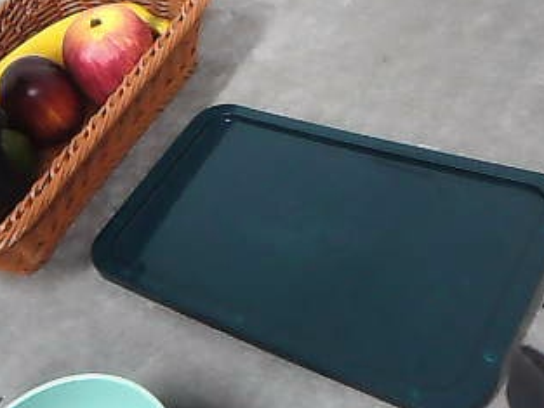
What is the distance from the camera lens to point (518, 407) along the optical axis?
0.12 metres

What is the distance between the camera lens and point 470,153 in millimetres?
505

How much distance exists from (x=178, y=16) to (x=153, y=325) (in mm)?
228

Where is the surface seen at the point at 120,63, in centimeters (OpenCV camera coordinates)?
(-10.7, -10.0, 54.8)

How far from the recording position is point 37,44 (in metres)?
0.62

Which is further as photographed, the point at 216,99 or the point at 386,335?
the point at 216,99

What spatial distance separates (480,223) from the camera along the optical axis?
18.19 inches

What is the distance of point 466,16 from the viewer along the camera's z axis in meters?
0.60

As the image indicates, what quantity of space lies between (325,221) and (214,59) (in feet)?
0.69

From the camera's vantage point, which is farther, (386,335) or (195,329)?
(195,329)

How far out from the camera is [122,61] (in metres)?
0.55

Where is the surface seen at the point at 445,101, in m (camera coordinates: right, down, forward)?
(0.118, -0.070, 0.541)

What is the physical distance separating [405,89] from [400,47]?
0.05 metres

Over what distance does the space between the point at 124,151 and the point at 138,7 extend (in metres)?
0.12

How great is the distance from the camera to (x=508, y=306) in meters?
0.42

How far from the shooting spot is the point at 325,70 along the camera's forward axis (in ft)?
1.94

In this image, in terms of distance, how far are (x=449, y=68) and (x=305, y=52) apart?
0.373ft

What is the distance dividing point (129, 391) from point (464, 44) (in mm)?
353

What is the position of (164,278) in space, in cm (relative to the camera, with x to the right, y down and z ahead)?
(-6.8, 4.7, 49.0)

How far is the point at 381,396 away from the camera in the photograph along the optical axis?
1.331ft

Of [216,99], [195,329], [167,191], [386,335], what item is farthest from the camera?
[216,99]

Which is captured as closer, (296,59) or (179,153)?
(179,153)

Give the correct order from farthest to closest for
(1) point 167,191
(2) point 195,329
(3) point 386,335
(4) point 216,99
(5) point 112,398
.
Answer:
(4) point 216,99 → (1) point 167,191 → (2) point 195,329 → (3) point 386,335 → (5) point 112,398
